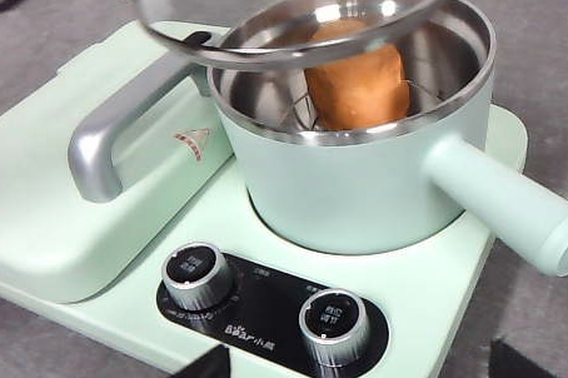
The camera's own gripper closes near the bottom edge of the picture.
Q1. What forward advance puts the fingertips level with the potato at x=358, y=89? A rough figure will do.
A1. Roughly 20 centimetres.

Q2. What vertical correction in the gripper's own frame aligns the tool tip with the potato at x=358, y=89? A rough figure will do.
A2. 3 centimetres up.

